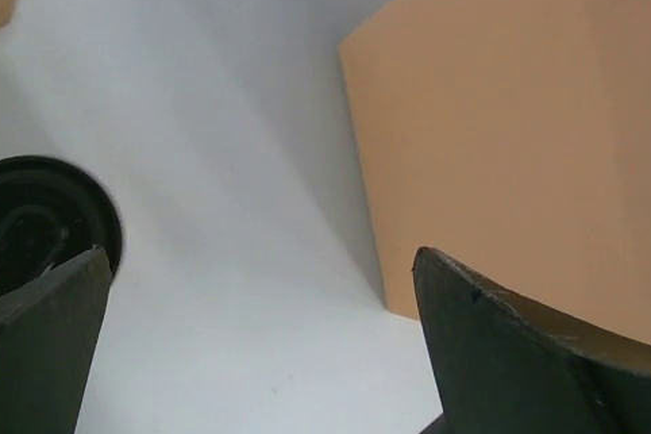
- side shift to align with the round black lid at pixel 27,212: 4.4 inches to the left.
- the round black lid at pixel 27,212 distance along gripper axis: 3.0 inches.
